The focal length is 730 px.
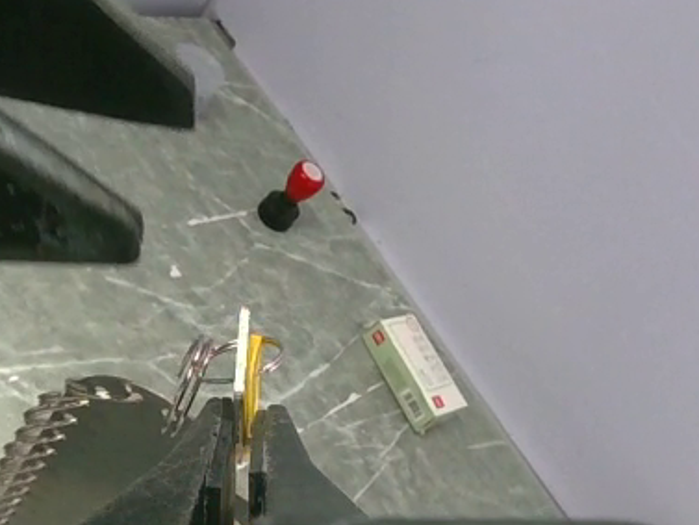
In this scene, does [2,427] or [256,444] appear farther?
[2,427]

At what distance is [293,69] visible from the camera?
2.940 feet

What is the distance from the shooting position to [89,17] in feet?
0.469

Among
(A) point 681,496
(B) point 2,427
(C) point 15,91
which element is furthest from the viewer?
(A) point 681,496

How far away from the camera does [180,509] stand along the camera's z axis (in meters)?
0.083

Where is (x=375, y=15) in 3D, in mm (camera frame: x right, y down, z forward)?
(26, -264, 815)

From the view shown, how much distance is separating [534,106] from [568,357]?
9.98 inches

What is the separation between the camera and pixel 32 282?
554 mm

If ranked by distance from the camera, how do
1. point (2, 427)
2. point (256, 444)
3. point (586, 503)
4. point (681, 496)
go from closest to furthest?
point (256, 444) → point (2, 427) → point (681, 496) → point (586, 503)

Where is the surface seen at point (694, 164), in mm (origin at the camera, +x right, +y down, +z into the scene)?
(295, -83, 665)

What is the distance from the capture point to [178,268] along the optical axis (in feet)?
2.149

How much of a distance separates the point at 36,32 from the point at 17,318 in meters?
0.434

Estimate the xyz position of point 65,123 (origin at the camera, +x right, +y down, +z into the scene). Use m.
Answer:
(-0.266, -0.130, 0.673)

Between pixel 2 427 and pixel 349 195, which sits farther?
pixel 349 195

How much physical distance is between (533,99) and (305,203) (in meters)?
0.259

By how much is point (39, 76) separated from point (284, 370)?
0.527 meters

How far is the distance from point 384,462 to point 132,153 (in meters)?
0.383

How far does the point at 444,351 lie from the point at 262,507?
76.2cm

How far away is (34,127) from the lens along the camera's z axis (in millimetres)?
648

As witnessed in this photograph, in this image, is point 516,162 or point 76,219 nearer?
point 76,219

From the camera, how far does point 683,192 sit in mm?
676

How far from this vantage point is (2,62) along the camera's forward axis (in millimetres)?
151

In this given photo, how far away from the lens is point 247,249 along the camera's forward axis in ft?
2.379
